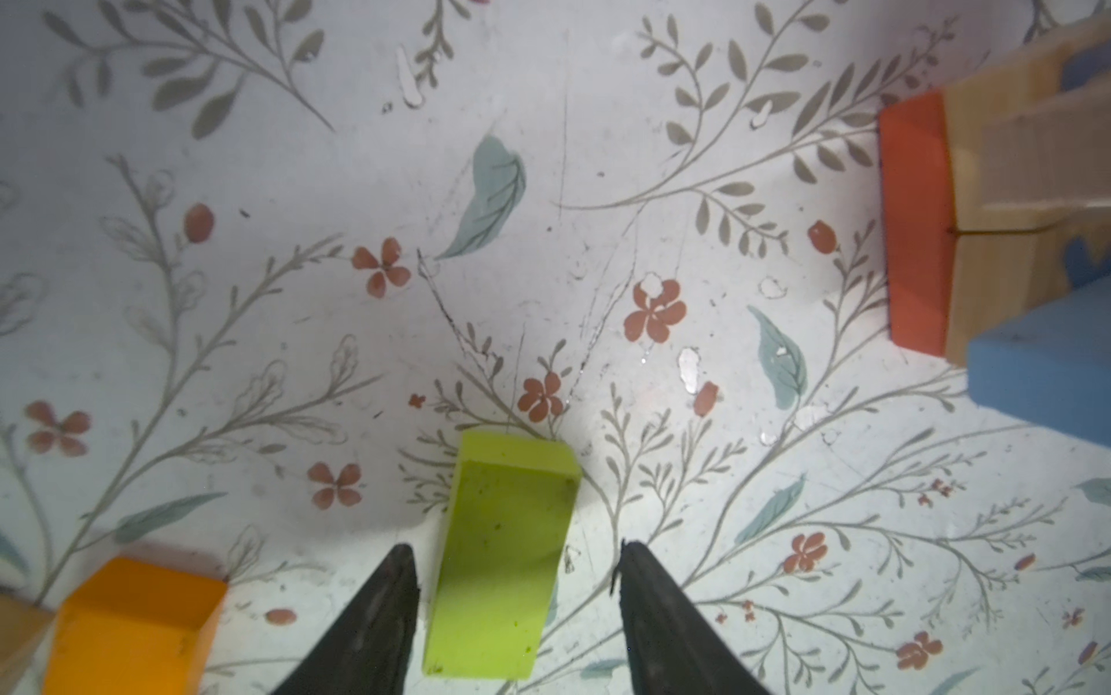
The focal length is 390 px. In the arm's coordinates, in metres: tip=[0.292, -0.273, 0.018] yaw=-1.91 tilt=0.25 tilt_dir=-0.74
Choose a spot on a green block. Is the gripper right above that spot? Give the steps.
Green block: at (501, 561)
Where the gripper would land: (519, 563)
Error right in the picture: about -0.004 m
Error up in the picture: about 0.001 m
Picture right, in the arm's axes = (cos(yaw), sin(yaw)) = (cos(-1.91), sin(-1.91)) = (-0.333, -0.943)
Picture up, in the arm's axes = (-sin(yaw), cos(yaw)) = (0.943, -0.333)
Move = error right * picture right + error up * picture up = -0.004 * (-0.333, -0.943) + 0.001 * (0.943, -0.333) = (0.002, 0.003) m
Goal = tip + move = (0.292, -0.273) + (0.002, 0.003) = (0.294, -0.270) m
Length of the move = sqrt(0.002^2 + 0.003^2) = 0.004 m
Lined up (within 0.02 m)? 0.004 < 0.02, so yes
